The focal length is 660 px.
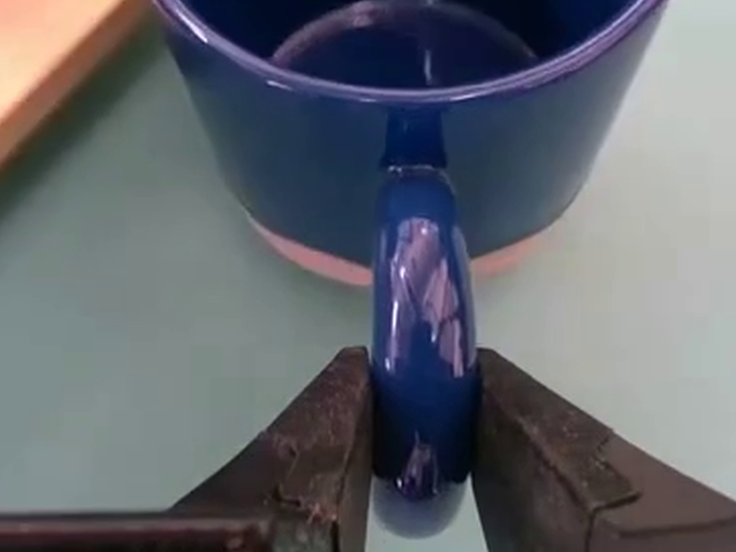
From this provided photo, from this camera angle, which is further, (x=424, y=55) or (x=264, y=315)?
(x=264, y=315)

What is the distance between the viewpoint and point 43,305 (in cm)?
19.9

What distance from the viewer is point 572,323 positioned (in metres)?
0.20

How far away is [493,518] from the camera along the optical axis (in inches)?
3.33

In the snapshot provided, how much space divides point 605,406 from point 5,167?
20.0 centimetres

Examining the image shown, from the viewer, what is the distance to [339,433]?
75 mm

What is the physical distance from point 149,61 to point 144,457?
0.13 m

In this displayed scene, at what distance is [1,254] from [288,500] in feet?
0.59

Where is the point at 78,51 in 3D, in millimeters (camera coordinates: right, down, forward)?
(-77, -59, 170)

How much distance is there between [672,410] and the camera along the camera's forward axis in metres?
0.19

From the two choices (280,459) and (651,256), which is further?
(651,256)

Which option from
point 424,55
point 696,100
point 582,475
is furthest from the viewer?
point 696,100

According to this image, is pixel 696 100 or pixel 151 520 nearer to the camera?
pixel 151 520

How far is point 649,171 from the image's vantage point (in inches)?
8.14

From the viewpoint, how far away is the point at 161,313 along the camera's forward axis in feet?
0.65

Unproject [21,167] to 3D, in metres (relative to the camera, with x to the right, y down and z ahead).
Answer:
(-0.111, -0.035, 0.207)

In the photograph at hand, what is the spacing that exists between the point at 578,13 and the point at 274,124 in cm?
8.6

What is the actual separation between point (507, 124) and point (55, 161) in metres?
0.17

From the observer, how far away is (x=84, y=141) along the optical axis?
209 mm

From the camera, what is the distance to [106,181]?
0.21m

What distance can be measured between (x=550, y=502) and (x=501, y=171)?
0.06 meters

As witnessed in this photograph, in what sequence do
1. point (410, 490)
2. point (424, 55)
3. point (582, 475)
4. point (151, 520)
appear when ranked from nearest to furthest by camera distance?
point (151, 520) < point (582, 475) < point (410, 490) < point (424, 55)

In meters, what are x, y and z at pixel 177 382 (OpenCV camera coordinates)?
(-0.057, 0.031, 0.195)
